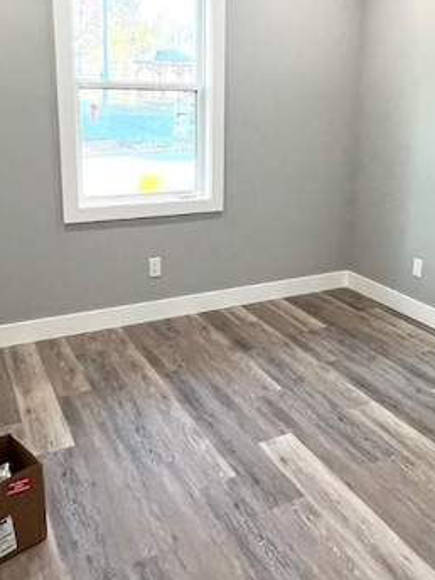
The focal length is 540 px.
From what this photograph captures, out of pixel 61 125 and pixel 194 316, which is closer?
pixel 61 125

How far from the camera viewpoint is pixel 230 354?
311 centimetres

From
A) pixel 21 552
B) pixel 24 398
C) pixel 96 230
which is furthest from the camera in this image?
pixel 96 230

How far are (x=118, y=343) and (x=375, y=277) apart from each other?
1.87 metres

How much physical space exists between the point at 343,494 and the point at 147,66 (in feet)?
8.20

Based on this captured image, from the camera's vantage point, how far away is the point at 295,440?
7.71 feet

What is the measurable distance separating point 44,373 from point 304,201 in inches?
79.6

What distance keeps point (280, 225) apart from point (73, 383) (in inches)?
69.0

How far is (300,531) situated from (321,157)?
8.52 feet

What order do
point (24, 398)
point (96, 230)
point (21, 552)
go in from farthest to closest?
point (96, 230)
point (24, 398)
point (21, 552)

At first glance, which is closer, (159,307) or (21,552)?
(21,552)

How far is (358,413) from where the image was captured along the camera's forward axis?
2531 millimetres

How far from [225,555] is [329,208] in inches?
105

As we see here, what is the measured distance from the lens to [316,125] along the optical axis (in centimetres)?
364

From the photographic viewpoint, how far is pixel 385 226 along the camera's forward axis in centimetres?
371

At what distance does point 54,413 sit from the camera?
259cm

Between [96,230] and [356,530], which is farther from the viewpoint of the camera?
[96,230]

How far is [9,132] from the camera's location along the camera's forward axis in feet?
9.59

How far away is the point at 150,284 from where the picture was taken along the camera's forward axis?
3.53 m

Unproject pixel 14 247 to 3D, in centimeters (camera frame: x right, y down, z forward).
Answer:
(-111, -27, 313)

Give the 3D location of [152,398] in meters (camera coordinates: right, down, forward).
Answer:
(-0.29, 0.48, 2.69)

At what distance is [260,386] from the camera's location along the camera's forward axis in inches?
109

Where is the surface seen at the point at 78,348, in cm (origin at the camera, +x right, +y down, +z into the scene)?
(-77, 29, 323)
